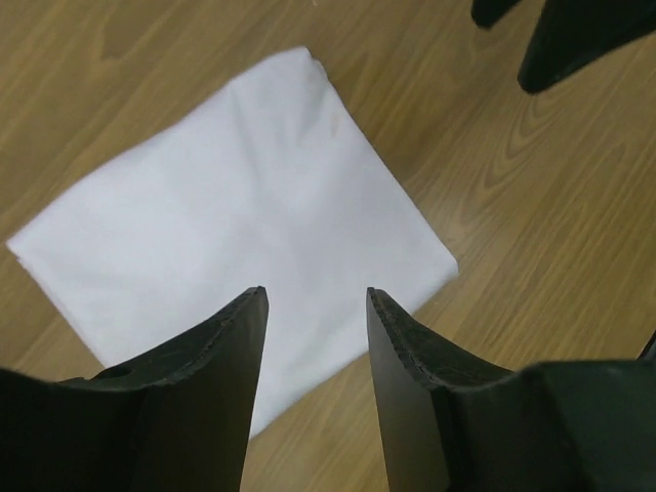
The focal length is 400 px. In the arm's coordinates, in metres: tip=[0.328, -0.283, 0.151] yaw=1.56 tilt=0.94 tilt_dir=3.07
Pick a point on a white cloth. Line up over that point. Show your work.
White cloth: at (264, 190)
Where the gripper would land: (307, 283)
Error right in the picture ≈ -0.029 m
Error up in the picture ≈ 0.065 m
Picture right, in the arm's axes = (cos(yaw), sin(yaw)) = (cos(1.56), sin(1.56)) = (0.011, 1.000)
Picture up, in the arm's axes = (-sin(yaw), cos(yaw)) = (-1.000, 0.011)
Move = error right × picture right + error up × picture up = -0.029 × (0.011, 1.000) + 0.065 × (-1.000, 0.011) = (-0.065, -0.028) m
New position = tip + move = (0.328, -0.283) + (-0.065, -0.028) = (0.263, -0.311) m
Length of the move = √((-0.065)² + (-0.028)²) = 0.071 m
Already lined up (within 0.02 m)? 0.071 ≥ 0.02, so no
